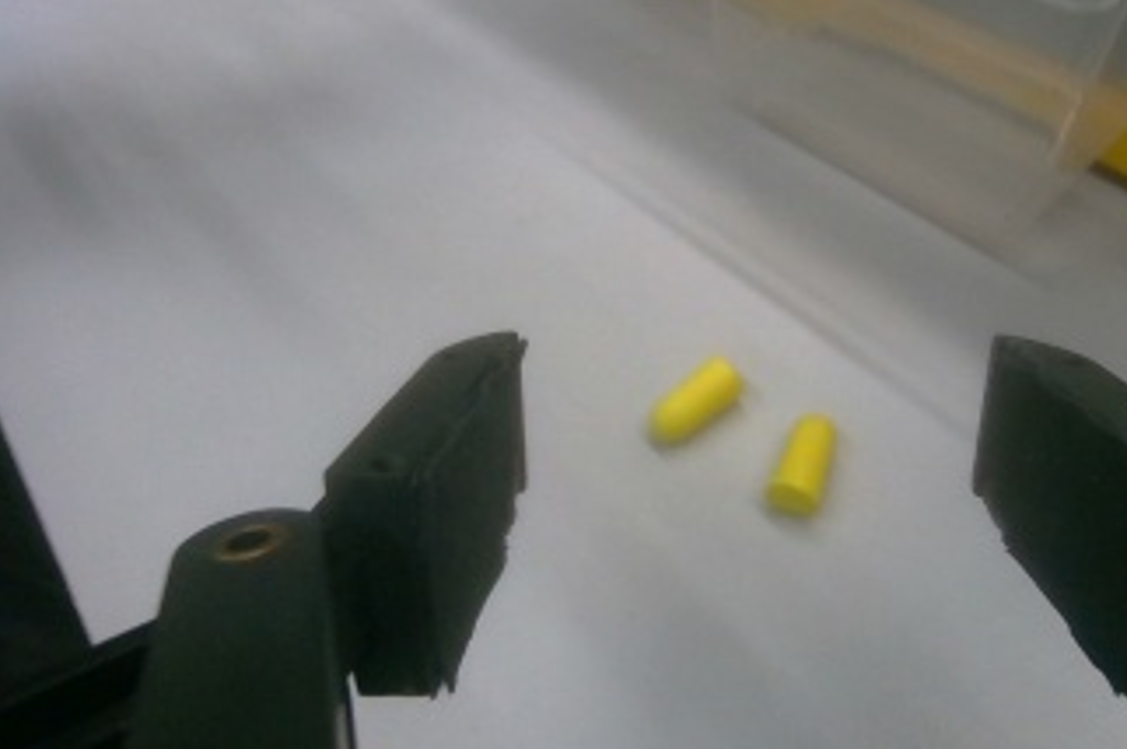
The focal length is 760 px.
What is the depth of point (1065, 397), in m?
0.082
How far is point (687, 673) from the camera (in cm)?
15.6
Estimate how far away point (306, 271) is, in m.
0.229
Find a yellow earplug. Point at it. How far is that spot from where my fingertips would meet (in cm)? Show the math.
Where the fingertips would meet: pixel (741, 373), depth ≈ 11.2 cm
Yellow earplug: pixel (705, 393), depth ≈ 18.6 cm
Forward = object depth - fingertip depth = 18.6 - 11.2 = 7.4 cm
Right of the fingertips ≈ -0.3 cm
Down from the fingertips ≈ 0.9 cm
Distance = √(forward² + right² + down²) = √(7.4² + (-0.3)² + 0.9²) = 7.5 cm
